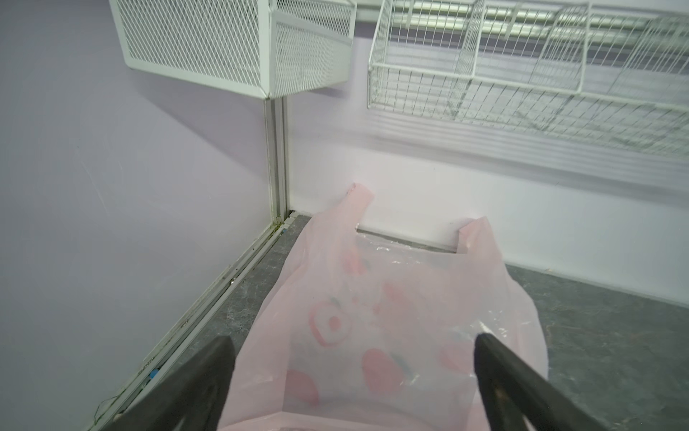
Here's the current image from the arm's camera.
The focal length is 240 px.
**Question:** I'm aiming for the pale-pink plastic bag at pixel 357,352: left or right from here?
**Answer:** right

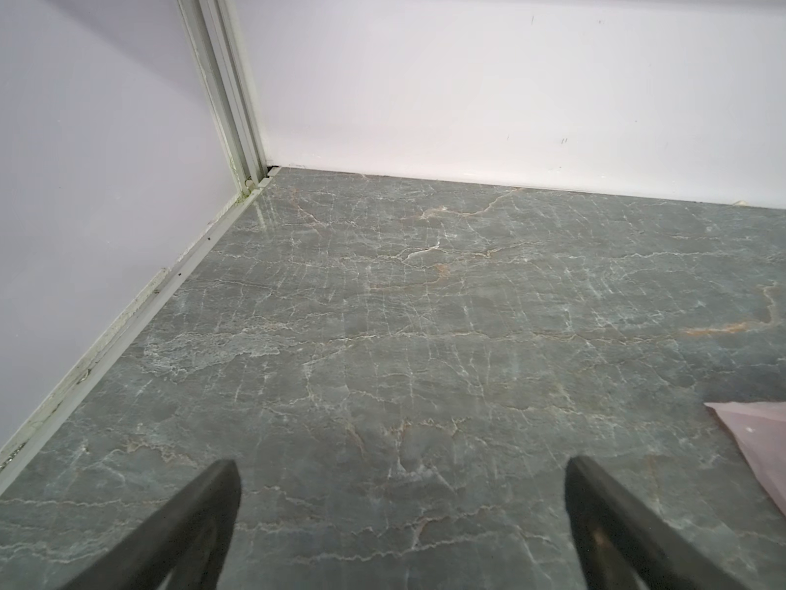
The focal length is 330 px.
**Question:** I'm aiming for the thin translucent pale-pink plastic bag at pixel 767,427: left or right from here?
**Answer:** right

